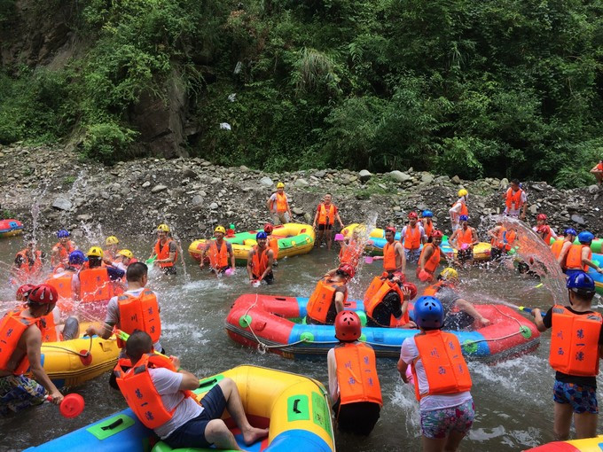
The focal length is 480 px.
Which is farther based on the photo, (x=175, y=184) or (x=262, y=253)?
(x=175, y=184)

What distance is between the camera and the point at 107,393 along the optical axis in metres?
5.41

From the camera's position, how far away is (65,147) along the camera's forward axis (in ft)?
59.1

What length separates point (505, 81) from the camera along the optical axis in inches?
710

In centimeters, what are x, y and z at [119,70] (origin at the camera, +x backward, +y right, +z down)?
(-1769, -678, -579)

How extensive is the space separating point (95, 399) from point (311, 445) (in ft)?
10.1

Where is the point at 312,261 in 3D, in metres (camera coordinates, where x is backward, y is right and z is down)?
(-11.46, 0.27, 0.87)

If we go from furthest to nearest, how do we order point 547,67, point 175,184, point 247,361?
1. point 547,67
2. point 175,184
3. point 247,361

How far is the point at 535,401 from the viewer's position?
534cm

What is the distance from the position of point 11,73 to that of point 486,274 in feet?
76.6

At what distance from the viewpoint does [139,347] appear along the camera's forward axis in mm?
3436

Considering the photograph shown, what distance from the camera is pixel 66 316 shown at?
6.72m

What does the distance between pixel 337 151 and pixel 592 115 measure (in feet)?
33.2

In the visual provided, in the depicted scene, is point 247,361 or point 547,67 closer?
point 247,361

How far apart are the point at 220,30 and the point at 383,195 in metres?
11.6

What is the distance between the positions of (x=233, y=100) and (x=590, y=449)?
18955 millimetres

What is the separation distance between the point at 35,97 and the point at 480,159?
713 inches

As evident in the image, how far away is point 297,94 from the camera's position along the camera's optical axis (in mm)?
19281

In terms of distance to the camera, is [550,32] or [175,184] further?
[550,32]

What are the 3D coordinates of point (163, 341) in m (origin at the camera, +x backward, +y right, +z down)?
(-6.82, -1.98, 1.66)

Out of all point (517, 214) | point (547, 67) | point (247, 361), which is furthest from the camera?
point (547, 67)

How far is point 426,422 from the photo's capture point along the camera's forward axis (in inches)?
142

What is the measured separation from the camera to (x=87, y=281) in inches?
264
